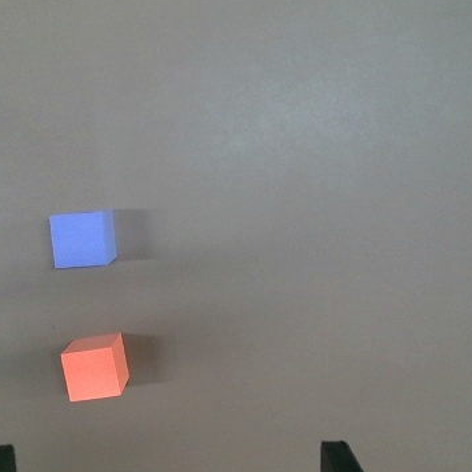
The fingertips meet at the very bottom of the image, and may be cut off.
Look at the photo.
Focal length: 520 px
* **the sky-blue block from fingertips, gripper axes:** 120 mm to the left, then 43 mm up, then 424 mm forward.
